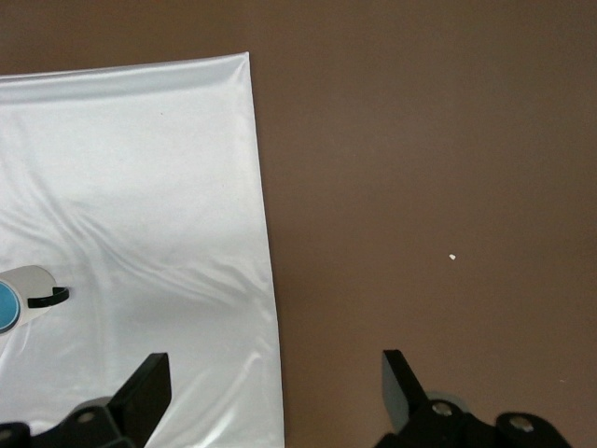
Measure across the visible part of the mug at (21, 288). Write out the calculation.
Actual span ≈ 8.1 cm
Edges: (11, 269), (36, 316)
Span in pixels = √((36 - 11)² + (316 - 269)²) = 53 px
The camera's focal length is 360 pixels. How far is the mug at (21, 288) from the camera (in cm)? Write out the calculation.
Distance from the camera = focal length × actual span / span in pixels = 360 × 8.1 / 53 = 55.0 cm
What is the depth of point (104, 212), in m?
0.595
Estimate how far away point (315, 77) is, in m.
0.567
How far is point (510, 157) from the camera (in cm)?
57.6
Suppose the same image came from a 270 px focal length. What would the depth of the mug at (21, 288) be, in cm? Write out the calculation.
Distance from the camera = focal length × actual span / span in pixels = 270 × 8.1 / 53 = 41.3 cm
